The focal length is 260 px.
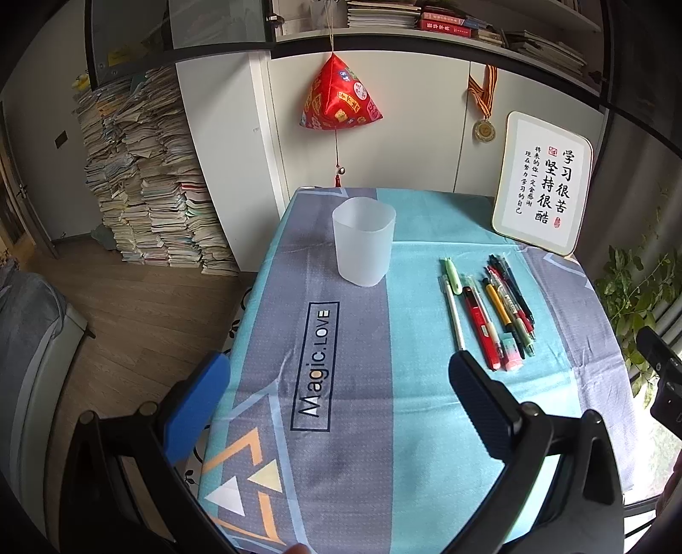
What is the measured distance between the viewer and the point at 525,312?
0.293m

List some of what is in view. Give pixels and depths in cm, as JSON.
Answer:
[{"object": "red pyramid ornament", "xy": [341, 96], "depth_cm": 45.5}, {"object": "framed calligraphy board", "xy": [544, 183], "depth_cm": 34.8}, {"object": "frosted plastic cup", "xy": [364, 244], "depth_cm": 29.8}]

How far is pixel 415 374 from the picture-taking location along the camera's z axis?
0.264 meters

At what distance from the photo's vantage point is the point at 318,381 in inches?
10.36

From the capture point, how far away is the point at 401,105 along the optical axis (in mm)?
561

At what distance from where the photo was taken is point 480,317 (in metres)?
0.298

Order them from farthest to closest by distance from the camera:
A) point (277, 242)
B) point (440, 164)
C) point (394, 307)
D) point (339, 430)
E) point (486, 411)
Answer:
point (440, 164) > point (277, 242) > point (394, 307) > point (339, 430) > point (486, 411)

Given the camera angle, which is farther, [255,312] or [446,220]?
[446,220]

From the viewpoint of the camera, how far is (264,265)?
387mm

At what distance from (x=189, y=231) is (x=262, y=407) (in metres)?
1.011

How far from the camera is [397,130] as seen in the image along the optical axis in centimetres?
61.7

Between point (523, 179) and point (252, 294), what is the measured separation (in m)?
0.496

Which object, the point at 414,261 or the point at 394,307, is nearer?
the point at 394,307

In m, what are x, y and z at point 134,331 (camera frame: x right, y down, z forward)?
(-0.967, 0.247, 0.911)

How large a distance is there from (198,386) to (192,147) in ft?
2.975

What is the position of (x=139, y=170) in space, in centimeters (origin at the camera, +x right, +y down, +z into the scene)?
(-86.4, -45.8, 79.0)

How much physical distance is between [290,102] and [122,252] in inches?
54.16

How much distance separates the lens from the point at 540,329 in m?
0.284
